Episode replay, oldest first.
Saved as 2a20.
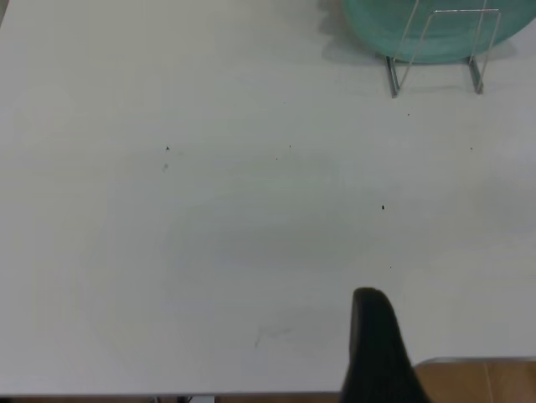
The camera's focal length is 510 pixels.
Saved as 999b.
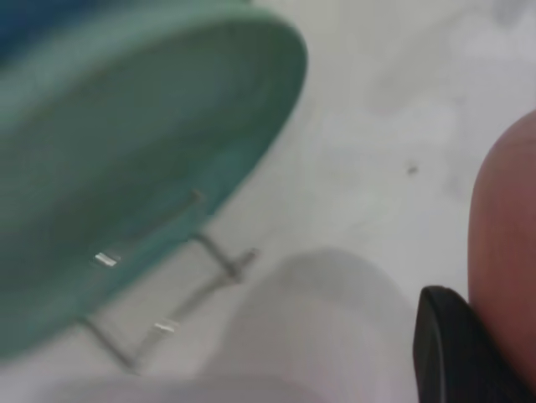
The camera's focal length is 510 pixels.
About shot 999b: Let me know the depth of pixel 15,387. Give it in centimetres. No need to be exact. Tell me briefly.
Pixel 15,387 sits 28 cm from the camera.

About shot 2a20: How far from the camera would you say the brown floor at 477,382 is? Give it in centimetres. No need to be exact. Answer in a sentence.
Measured from the camera, the brown floor at 477,382 is 40 cm away.

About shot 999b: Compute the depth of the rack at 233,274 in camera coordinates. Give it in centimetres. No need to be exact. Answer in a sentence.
The rack at 233,274 lies at roughly 33 cm from the camera.

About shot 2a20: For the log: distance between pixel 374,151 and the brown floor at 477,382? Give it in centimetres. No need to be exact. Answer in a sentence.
The distance separating pixel 374,151 and the brown floor at 477,382 is roughly 22 cm.

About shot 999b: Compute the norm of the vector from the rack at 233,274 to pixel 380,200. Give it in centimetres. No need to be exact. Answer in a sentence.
Going straight from the rack at 233,274 to pixel 380,200 covers 12 cm.

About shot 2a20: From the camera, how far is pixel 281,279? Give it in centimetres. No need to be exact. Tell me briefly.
The image puts pixel 281,279 at a depth of 43 cm.

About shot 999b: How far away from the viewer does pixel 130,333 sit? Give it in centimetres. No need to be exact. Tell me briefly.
Pixel 130,333 is at a depth of 30 cm.

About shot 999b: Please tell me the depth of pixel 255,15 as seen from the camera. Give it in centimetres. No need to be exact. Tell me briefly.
Pixel 255,15 lies at roughly 18 cm from the camera.

